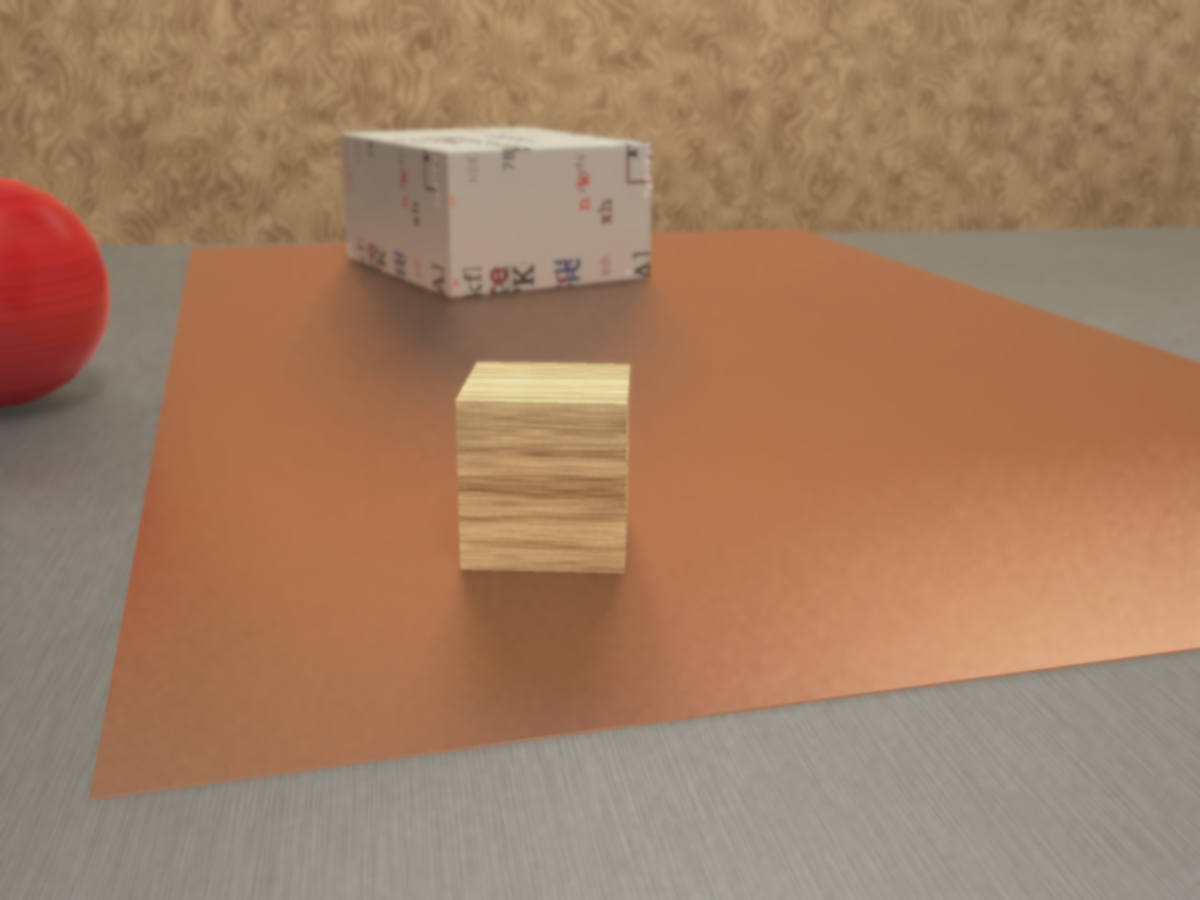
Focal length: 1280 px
### Which of the box at pixel (497, 208) and the block at pixel (543, 467) is at the greater distance from the camera? Answer in JSON.
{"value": "box"}

### depth from camera for point (374, 217)
Answer in cm. Answer in JSON.
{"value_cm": 54.3}

### Which object lies further away from the lens, point (207, 847) or point (409, 164)? Answer in JSON.
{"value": "point (409, 164)"}

### Let me know the depth of point (217, 230). Answer in cm. Answer in JSON.
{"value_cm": 77.4}

### Is point (195, 230) nearer the camera than point (603, 408), or is it the reverse? Answer in JSON.
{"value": "point (603, 408)"}

### What is the true 3D distance from the block at pixel (543, 467) to the box at pixel (497, 208)? Answer in cm. Answer in JSON.
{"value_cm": 27.6}

### distance from camera to point (530, 525)? Answer in cm. Answer in JSON.
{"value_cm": 23.6}

### how far apart point (195, 230) and point (217, 230)
Answer in cm. Answer in JSON.
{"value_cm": 1.3}

